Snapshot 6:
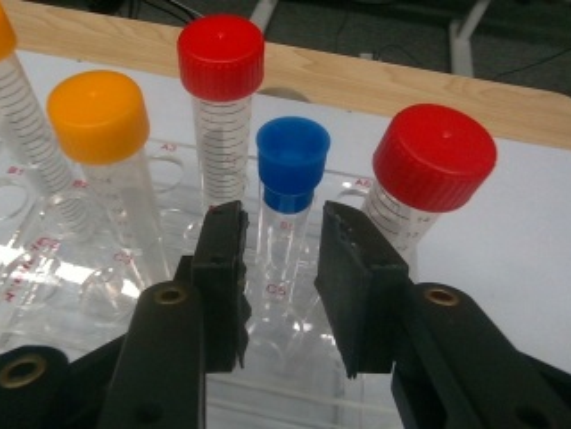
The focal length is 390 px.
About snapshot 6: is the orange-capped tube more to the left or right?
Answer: Left.
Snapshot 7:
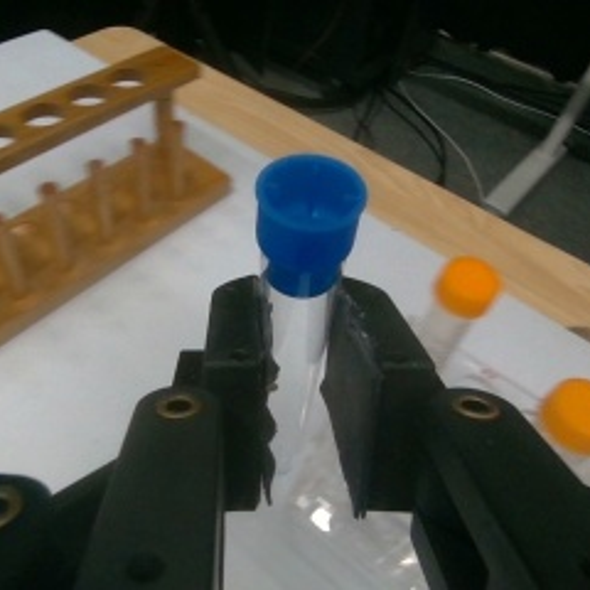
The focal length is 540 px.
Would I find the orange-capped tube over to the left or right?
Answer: Right.
